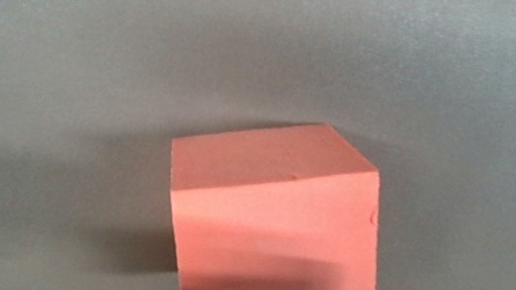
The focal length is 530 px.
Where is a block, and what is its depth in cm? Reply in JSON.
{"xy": [274, 206], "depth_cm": 15.6}
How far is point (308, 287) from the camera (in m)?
0.164
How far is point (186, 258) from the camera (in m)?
0.154
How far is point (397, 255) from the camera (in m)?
0.236
